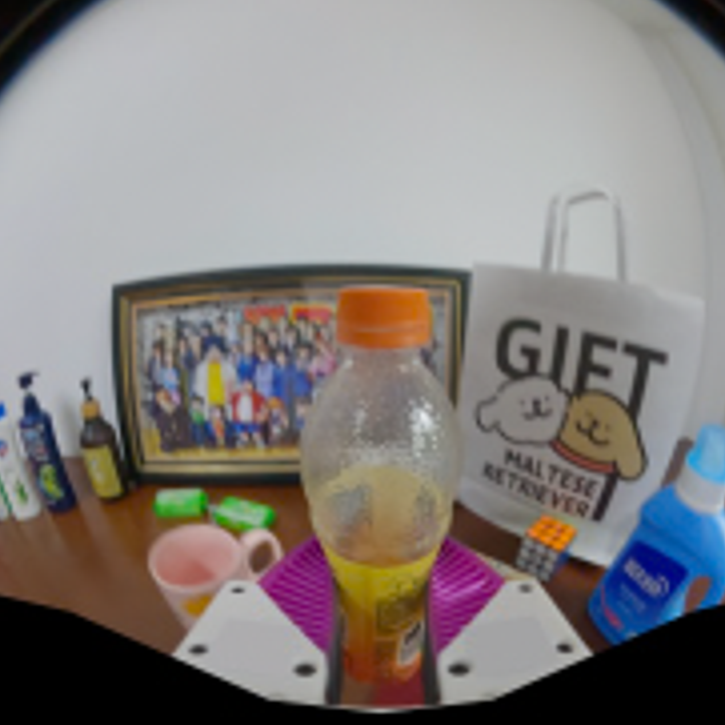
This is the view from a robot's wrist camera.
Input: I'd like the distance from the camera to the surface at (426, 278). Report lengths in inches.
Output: 21.9in
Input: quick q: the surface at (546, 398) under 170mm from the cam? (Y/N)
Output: N
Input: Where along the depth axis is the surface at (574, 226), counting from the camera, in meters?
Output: 0.660m
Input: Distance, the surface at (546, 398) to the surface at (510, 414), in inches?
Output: 2.2in
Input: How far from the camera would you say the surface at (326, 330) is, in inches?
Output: 21.9in
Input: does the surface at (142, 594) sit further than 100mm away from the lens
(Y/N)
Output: Y
